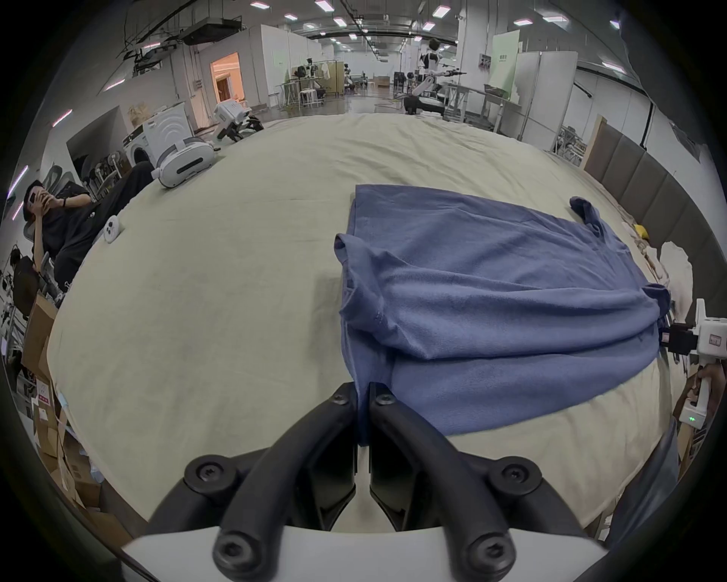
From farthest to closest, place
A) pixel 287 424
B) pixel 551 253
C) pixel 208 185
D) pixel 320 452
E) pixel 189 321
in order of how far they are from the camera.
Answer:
pixel 208 185, pixel 551 253, pixel 189 321, pixel 287 424, pixel 320 452

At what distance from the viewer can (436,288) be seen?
161mm

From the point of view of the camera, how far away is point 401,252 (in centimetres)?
18.7

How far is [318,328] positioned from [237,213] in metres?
0.21

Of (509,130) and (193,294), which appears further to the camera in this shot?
(509,130)

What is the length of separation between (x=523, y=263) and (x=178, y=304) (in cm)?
36.2

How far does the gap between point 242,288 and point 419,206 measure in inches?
8.51

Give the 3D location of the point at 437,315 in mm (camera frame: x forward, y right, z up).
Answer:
(150, 53, -18)

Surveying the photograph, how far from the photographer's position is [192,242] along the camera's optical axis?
0.22 meters

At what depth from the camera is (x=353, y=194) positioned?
26.4 centimetres

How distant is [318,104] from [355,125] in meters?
4.91

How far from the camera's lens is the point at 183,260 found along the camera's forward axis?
202 millimetres

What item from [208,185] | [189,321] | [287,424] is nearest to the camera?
[287,424]

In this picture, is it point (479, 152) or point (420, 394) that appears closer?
point (420, 394)

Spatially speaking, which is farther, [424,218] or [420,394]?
[424,218]

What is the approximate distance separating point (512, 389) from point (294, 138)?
661 mm

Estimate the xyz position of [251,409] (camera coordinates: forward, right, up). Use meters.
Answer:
(0.118, -0.076, -0.080)

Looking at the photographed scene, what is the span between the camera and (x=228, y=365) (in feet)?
0.45

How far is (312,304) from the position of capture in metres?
0.17

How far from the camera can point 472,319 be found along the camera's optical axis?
0.483ft

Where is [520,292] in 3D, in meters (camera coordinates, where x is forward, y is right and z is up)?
(0.155, 0.136, -0.001)

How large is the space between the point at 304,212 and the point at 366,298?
0.551 feet

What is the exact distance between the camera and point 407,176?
0.987ft
